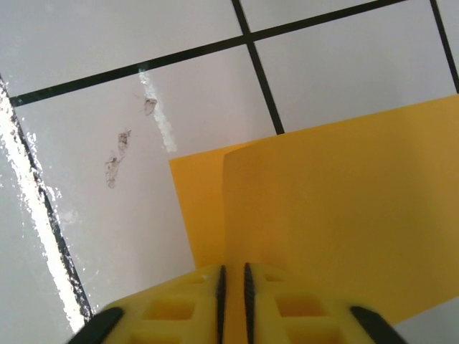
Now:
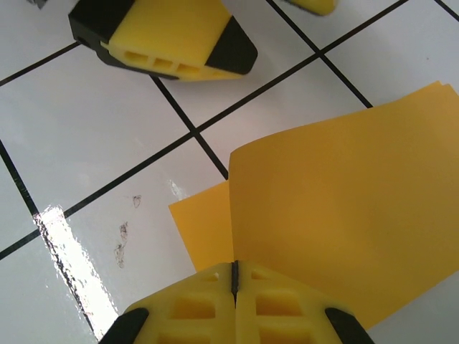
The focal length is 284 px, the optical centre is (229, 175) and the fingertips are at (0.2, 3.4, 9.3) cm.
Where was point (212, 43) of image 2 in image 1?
out of view
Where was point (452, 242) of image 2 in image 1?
out of view
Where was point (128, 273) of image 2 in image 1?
[117, 197]
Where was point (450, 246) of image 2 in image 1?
out of view
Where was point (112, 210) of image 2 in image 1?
[113, 108]
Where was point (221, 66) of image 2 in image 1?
out of view
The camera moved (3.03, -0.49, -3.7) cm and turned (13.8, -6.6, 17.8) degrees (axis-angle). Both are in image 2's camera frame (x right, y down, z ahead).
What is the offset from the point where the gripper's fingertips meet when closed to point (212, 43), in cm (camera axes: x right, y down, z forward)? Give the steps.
In image 1: out of view, so can't triangulate
Depth ~ 12.6 cm
Right of the camera = (x - centre x) * depth / focal length = (212 - 229) * 12.6 / 284 = -0.8 cm
Down from the camera = (y - centre y) * depth / focal length = (43 - 175) * 12.6 / 284 = -5.9 cm
From the fingertips = (right, down, depth) - fingertips = (-0.8, -5.9, 12.6) - (0.2, 3.4, 9.3) = (-1.0, -9.3, 3.3) cm
Is that point where the fingertips would close? no
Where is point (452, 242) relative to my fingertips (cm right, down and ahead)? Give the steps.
In image 1: out of view, so can't triangulate
Depth ~ 15.4 cm
Right of the camera ~ 12.3 cm
Down from the camera ~ 3.7 cm
From the fingertips = (right, down, depth) - fingertips = (12.3, 3.7, 15.4) - (0.2, 3.4, 9.3) = (12.1, 0.3, 6.1) cm
Is that point where the fingertips would close? no
